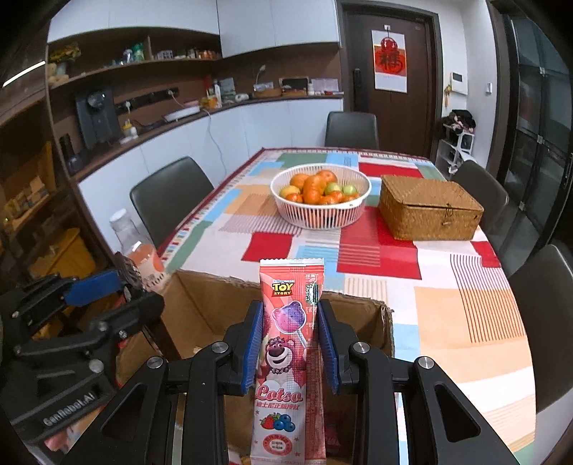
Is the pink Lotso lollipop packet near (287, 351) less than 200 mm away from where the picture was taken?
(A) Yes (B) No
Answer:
A
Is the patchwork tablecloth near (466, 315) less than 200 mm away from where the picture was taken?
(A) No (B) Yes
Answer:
A
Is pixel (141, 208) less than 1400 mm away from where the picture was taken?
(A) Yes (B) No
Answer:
A
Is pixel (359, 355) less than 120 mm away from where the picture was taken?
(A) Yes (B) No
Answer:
A
